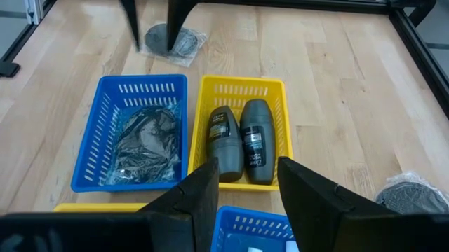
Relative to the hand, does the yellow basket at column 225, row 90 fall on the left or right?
left
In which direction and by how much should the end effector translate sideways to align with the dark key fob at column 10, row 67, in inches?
14.0 inches to the left
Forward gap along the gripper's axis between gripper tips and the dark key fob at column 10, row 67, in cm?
27.4 centimeters
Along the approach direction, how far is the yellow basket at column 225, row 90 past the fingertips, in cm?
22.2 centimeters
